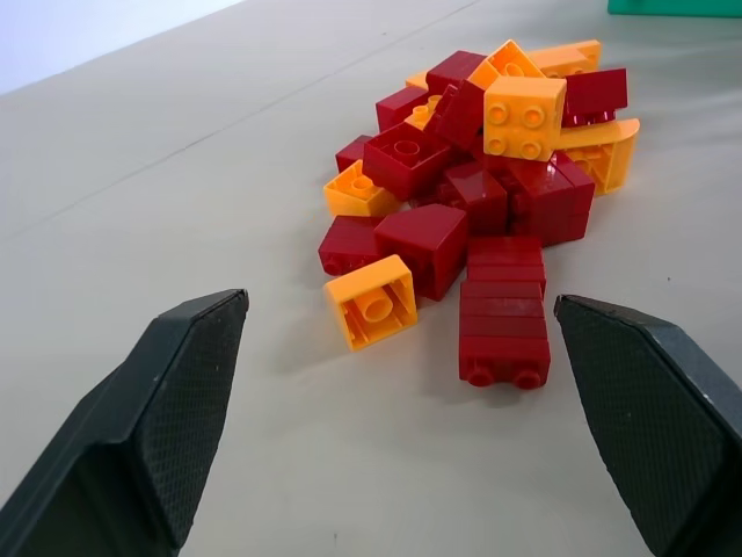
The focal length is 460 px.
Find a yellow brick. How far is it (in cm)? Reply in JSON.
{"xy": [372, 298], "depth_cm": 17.2}
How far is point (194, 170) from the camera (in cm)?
32.0
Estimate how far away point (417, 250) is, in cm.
18.1
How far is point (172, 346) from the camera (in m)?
0.068
